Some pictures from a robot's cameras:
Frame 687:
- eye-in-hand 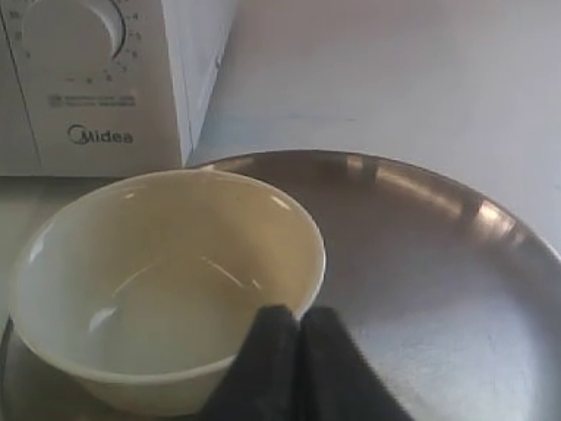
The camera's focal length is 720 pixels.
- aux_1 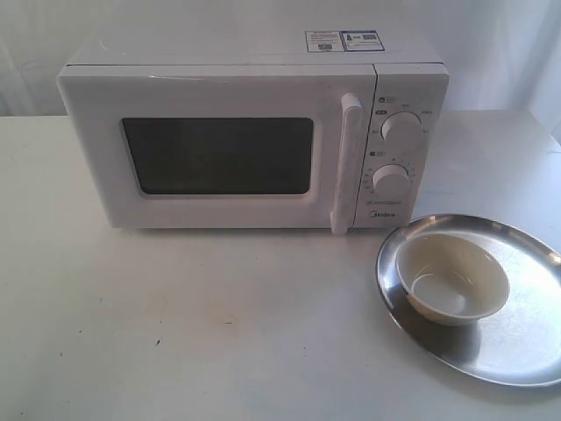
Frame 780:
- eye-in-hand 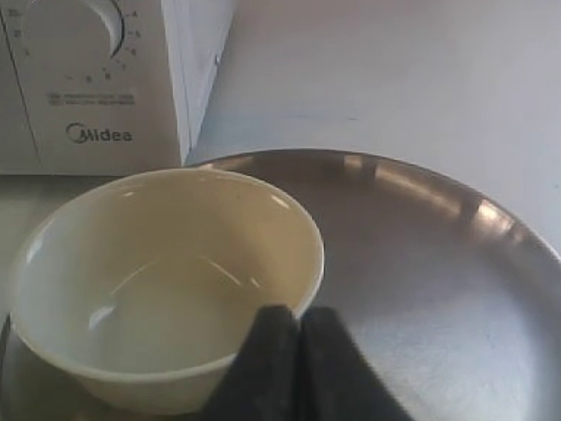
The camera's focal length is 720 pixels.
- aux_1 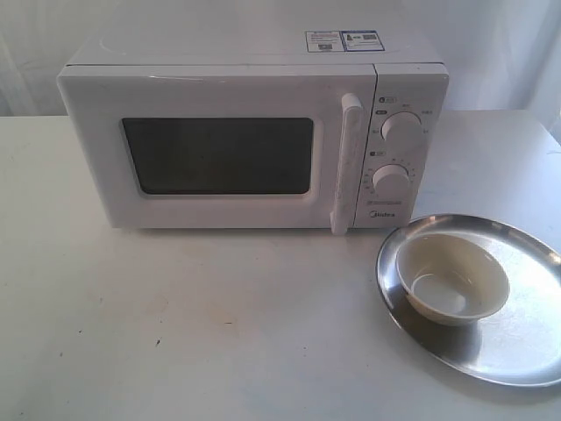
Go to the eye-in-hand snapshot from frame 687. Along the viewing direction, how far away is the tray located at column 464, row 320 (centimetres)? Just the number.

34.7

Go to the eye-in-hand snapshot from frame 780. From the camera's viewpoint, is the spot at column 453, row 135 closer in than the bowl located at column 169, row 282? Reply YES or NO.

NO

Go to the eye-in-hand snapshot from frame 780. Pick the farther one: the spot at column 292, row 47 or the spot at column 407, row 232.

spot at column 292, row 47

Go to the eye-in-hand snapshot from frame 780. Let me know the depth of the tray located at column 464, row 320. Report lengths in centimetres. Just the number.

34.6

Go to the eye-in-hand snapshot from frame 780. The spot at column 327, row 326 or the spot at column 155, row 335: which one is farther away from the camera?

spot at column 155, row 335

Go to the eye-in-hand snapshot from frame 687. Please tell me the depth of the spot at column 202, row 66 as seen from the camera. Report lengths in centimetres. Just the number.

48.3

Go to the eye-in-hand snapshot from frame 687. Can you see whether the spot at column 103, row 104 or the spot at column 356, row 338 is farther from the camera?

spot at column 103, row 104

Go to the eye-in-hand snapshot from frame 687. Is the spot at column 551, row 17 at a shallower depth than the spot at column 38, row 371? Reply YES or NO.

NO

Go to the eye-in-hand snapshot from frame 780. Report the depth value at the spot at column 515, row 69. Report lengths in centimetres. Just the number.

56.3

